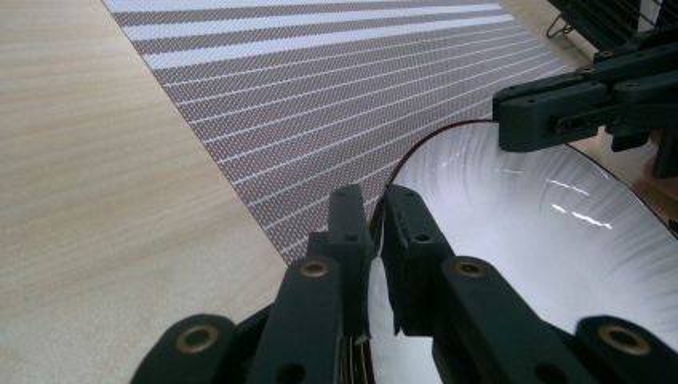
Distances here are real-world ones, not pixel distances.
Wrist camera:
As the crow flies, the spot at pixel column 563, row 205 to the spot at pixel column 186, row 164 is 188 mm.
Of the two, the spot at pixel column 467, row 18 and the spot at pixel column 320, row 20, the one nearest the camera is the spot at pixel column 320, row 20.
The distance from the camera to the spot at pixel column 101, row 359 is 106 mm.
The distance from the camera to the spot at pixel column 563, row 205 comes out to 181 mm.
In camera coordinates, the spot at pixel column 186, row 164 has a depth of 153 mm.
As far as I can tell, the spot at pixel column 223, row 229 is 143 mm from the camera.
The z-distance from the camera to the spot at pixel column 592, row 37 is 440 mm.
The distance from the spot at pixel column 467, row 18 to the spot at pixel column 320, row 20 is 210 mm.
